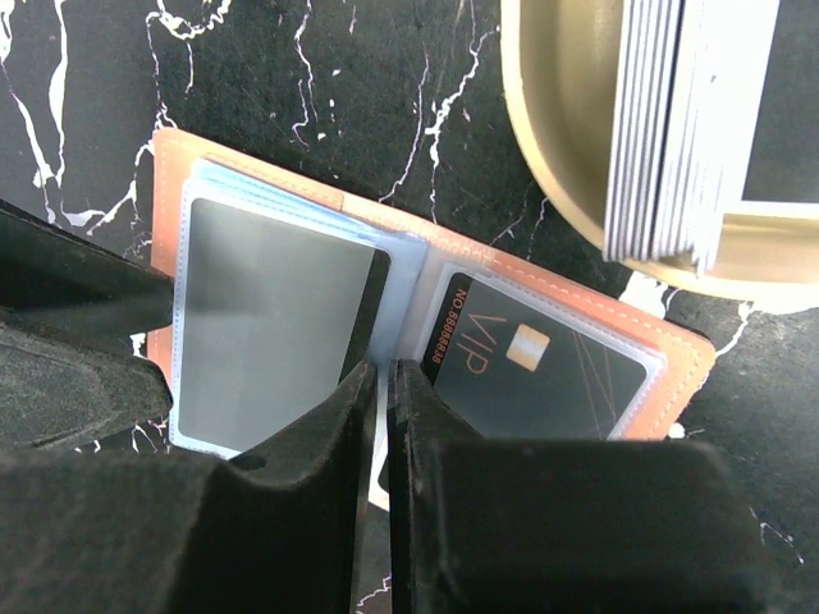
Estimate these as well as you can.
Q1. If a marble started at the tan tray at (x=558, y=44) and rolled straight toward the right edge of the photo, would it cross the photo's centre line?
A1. No.

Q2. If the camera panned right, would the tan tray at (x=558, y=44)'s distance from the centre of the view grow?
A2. No.

